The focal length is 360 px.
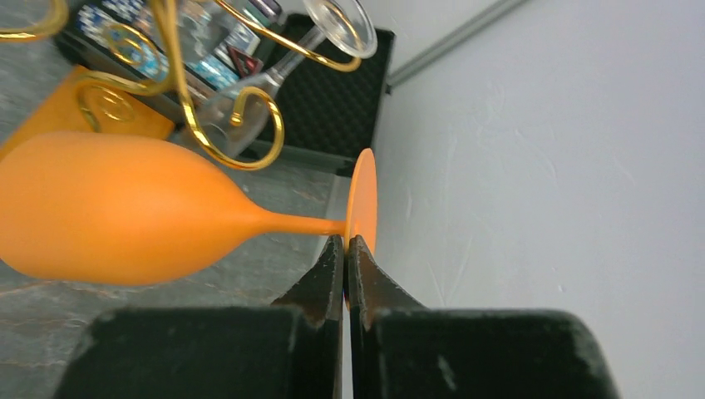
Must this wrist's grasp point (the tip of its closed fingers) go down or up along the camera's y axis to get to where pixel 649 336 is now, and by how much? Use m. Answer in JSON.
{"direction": "down", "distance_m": 0.089}

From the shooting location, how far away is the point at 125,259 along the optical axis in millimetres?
155

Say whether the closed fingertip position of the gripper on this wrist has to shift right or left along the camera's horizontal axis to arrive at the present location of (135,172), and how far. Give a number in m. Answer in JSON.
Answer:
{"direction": "left", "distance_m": 0.093}

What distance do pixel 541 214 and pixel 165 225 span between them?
14.91 inches

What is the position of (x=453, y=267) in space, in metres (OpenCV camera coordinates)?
(0.128, 0.083, 0.446)

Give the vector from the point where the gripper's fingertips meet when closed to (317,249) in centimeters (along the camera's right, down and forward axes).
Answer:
(-5.6, 6.8, 47.3)

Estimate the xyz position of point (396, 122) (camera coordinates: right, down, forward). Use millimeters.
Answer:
(94, -158, 726)

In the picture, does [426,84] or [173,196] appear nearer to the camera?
[173,196]

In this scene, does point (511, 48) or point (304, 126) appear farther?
point (511, 48)

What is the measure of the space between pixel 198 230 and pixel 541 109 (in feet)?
1.54

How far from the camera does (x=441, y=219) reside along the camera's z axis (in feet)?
1.65

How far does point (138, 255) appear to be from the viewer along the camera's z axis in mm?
155

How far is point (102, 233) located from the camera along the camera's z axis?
0.15 metres

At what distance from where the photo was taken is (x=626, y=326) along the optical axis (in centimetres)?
29.1

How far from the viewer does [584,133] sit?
0.41 m

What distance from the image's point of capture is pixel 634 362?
0.903 feet

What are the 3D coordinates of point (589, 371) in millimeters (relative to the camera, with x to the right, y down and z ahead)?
(21, 15, 31)

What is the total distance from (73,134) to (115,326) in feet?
0.59

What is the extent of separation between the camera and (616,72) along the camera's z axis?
421mm

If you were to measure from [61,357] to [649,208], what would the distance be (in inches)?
22.65

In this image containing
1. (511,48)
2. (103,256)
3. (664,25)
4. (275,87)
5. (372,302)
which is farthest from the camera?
(511,48)

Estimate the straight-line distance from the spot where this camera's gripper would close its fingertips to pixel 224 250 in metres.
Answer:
0.06

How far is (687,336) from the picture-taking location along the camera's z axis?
262 mm

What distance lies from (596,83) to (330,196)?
44.2cm

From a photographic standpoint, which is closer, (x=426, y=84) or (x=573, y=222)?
(x=573, y=222)

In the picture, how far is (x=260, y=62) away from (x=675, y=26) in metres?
0.54

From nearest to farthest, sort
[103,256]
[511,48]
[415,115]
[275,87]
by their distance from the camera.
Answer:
[103,256]
[275,87]
[511,48]
[415,115]
